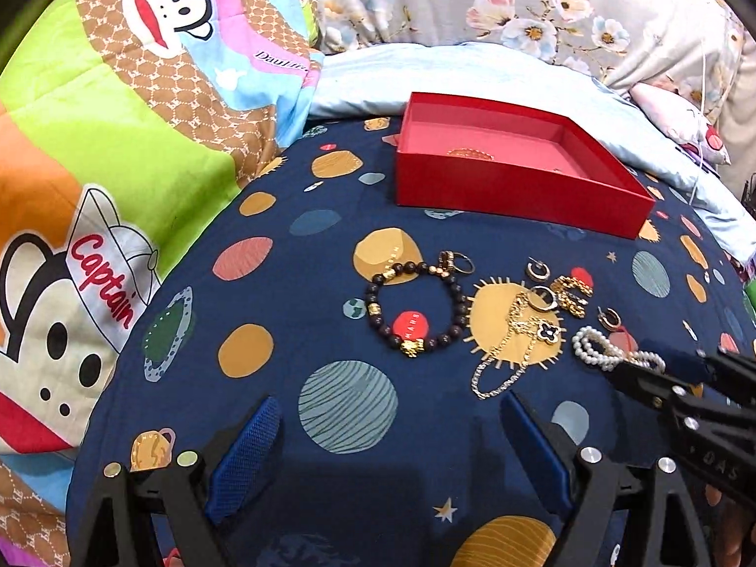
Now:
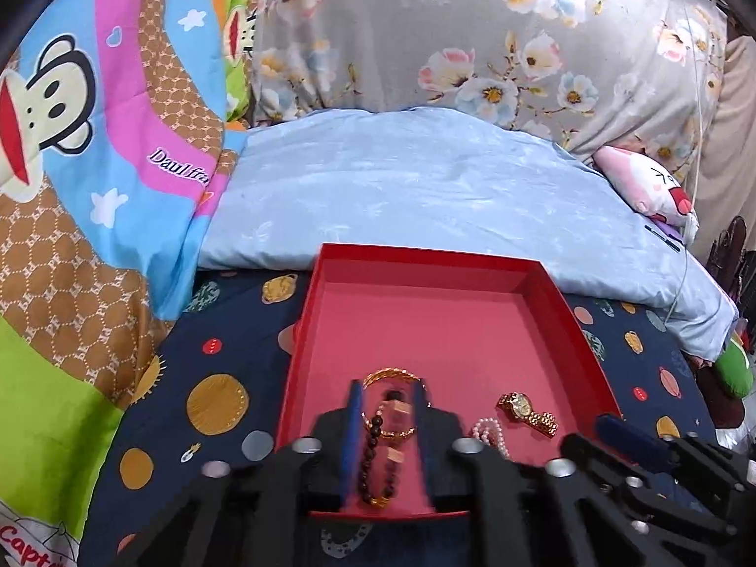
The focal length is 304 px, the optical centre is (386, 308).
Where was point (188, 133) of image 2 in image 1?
[283, 44]
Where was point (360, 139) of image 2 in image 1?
[421, 61]
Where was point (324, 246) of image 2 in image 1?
[413, 93]
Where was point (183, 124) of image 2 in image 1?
[277, 38]
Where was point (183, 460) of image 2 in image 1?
[307, 190]
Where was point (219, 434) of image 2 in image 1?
[338, 176]
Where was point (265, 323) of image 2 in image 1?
[369, 136]
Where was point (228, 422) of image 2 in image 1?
[346, 171]
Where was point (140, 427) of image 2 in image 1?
[264, 185]
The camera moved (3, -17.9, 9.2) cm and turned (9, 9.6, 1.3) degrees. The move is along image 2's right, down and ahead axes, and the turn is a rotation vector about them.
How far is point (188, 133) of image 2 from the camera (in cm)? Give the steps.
Match in image 1: (283, 44)
Lens distortion: too large to triangulate
Estimated depth ≈ 36.0 cm
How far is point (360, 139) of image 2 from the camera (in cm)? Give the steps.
Match in image 1: (421, 61)
Lens distortion: too large to triangulate
Estimated depth ≈ 65.4 cm
